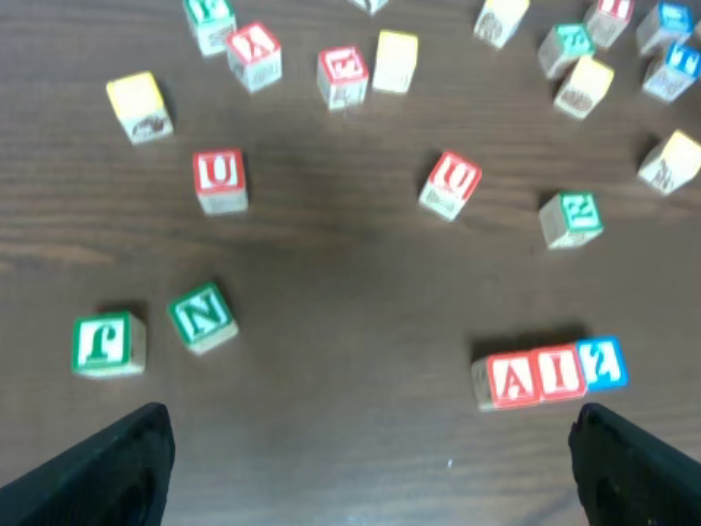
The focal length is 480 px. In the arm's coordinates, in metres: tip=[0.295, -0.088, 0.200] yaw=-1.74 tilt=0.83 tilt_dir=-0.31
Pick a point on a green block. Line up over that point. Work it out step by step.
Green block: pixel (200, 314)
Spot straight below the gripper: (312, 440)
Gap right in the picture ≈ -0.069 m
Gap up in the picture ≈ 0.067 m
Picture right, in the arm's axes = (cos(yaw), sin(yaw)) = (cos(-1.74), sin(-1.74)) = (-0.168, -0.986)
Picture up, in the arm's axes = (-sin(yaw), cos(yaw)) = (0.986, -0.168)
Move = gap right × picture right + gap up × picture up = -0.069 × (-0.168, -0.986) + 0.067 × (0.986, -0.168) = (0.078, 0.057) m
Goal = tip + move = (0.295, -0.088) + (0.078, 0.057) = (0.373, -0.031) m
Distance to move = √(0.078² + 0.057²) = 0.097 m
Already lined up (within 0.02 m)? 0.097 ≥ 0.02, so no
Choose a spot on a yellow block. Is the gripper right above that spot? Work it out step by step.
Yellow block: pixel (133, 89)
Spot straight below the gripper: (312, 440)
Gap right in the picture ≈ -0.132 m
Gap up in the picture ≈ 0.218 m
Picture right, in the arm's axes = (cos(yaw), sin(yaw)) = (cos(-1.74), sin(-1.74)) = (-0.168, -0.986)
Picture up, in the arm's axes = (-sin(yaw), cos(yaw)) = (0.986, -0.168)
Move = gap right × picture right + gap up × picture up = -0.132 × (-0.168, -0.986) + 0.218 × (0.986, -0.168) = (0.237, 0.094) m
Goal = tip + move = (0.295, -0.088) + (0.237, 0.094) = (0.532, 0.006) m
Distance to move = √(0.237² + 0.094²) = 0.255 m
Lined up (within 0.02 m)? 0.255 ≥ 0.02, so no
